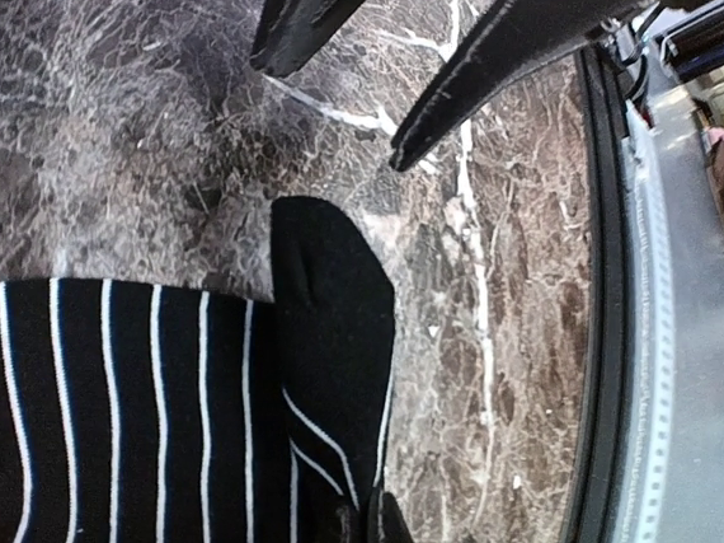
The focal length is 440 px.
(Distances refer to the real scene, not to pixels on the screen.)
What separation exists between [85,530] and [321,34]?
0.416 feet

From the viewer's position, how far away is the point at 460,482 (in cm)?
13.2

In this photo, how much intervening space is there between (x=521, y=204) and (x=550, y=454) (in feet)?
0.358

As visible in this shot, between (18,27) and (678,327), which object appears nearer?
(18,27)

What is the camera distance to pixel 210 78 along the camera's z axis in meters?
0.117

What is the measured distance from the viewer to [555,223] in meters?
0.197

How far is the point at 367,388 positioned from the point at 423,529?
6.5 centimetres

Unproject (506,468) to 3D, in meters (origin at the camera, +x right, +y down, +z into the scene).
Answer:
(0.054, 0.073, 0.145)

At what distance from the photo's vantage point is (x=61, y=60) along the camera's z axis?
9.2 centimetres

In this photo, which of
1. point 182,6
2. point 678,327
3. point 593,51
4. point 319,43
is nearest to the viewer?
point 319,43

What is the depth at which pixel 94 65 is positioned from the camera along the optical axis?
0.320 ft

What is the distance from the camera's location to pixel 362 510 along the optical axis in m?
0.080

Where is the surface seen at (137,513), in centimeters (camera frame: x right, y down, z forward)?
(-5.1, 5.5, 7.9)

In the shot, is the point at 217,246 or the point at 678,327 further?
the point at 678,327

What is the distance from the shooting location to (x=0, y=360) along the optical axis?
0.071 m

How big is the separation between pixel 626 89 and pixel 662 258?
18.0cm

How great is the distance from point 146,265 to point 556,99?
24.3cm

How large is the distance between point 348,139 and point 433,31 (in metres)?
0.091

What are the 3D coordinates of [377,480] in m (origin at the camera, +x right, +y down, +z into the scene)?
(0.004, 0.046, 0.089)

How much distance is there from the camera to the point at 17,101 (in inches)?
3.30

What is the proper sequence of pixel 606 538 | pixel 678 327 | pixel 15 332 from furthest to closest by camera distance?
1. pixel 678 327
2. pixel 606 538
3. pixel 15 332

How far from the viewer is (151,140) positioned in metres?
0.103

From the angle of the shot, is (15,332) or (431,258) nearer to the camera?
(15,332)
